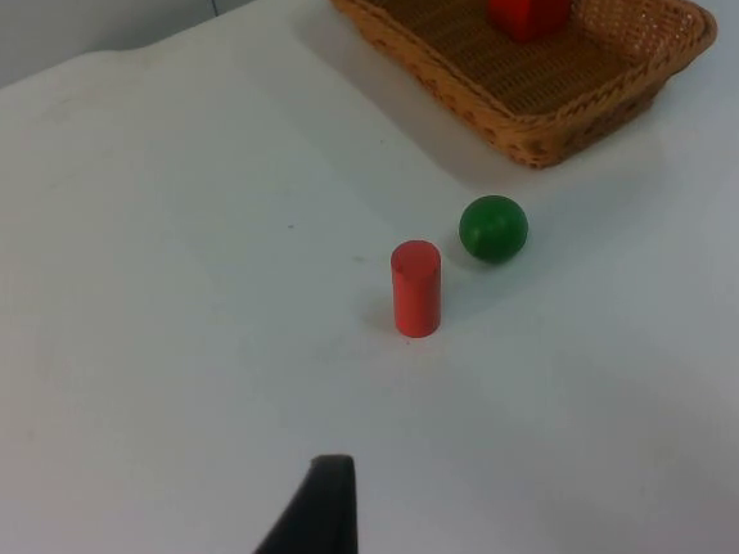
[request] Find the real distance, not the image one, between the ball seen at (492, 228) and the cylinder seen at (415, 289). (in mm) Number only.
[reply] 80
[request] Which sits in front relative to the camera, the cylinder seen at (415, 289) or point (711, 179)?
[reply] cylinder seen at (415, 289)
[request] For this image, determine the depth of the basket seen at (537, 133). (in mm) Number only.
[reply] 521
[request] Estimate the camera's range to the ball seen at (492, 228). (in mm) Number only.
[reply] 506
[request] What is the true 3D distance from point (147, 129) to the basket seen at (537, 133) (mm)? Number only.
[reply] 323
